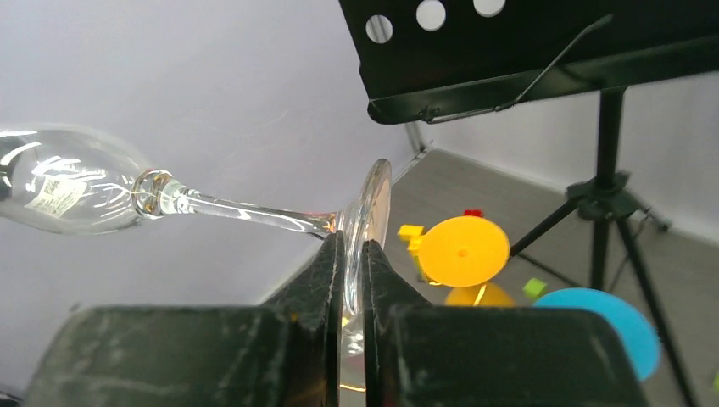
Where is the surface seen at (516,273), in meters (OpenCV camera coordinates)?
(0.278, 0.123, 0.655)

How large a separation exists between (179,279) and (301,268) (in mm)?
270

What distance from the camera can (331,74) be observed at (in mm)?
829

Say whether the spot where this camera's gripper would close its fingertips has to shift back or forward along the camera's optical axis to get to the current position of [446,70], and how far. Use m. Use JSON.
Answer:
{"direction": "forward", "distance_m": 0.155}

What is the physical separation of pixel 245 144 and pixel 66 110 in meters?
0.295

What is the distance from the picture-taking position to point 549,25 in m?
0.261

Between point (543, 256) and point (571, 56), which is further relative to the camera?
point (543, 256)

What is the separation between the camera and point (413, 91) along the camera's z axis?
0.325m

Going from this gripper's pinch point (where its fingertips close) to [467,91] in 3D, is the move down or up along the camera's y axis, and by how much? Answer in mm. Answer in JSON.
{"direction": "up", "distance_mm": 108}

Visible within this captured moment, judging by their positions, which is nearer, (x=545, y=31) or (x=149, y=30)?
(x=545, y=31)

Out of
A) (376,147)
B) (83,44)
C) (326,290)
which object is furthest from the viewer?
(376,147)

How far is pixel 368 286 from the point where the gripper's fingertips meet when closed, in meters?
0.055

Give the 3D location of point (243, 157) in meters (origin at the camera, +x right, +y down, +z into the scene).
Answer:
(-0.248, -0.100, 0.772)

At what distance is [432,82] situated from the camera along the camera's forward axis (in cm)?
31.4

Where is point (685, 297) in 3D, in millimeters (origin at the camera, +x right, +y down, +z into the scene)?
(473, 135, 529)

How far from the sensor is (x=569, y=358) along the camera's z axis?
31 millimetres

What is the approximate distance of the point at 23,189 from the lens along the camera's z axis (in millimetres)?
167

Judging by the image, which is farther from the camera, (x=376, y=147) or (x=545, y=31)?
(x=376, y=147)

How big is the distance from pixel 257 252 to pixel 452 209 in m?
0.467

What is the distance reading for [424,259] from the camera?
0.315 metres

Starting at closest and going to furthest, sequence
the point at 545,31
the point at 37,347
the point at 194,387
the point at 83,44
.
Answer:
1. the point at 194,387
2. the point at 545,31
3. the point at 83,44
4. the point at 37,347

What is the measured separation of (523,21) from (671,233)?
55.0cm

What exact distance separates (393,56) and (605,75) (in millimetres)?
159

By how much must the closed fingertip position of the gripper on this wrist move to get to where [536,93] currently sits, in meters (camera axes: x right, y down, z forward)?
(0.132, -0.099, 0.120)

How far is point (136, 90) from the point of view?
616 millimetres

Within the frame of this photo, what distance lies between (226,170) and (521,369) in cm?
79.1

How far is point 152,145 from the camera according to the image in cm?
66.0
